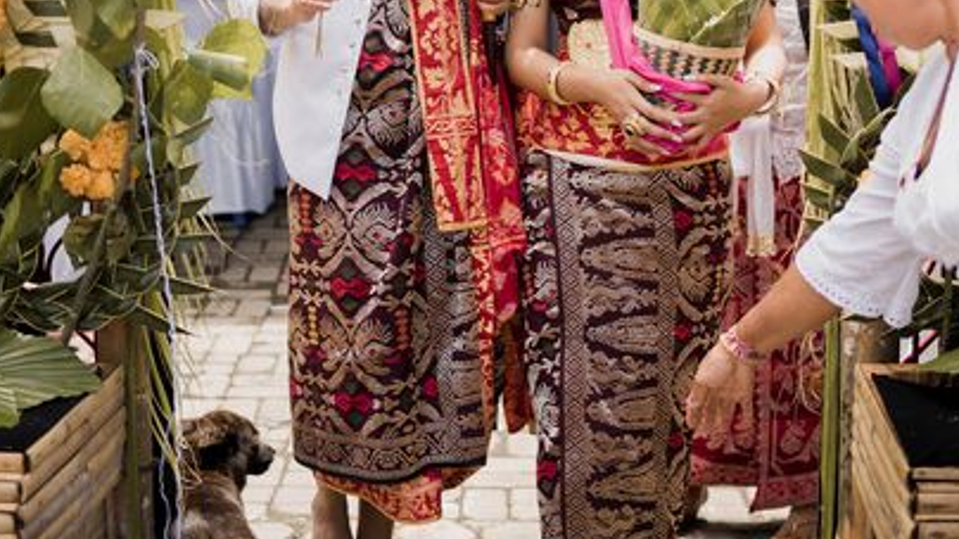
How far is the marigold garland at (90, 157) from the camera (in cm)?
272.9
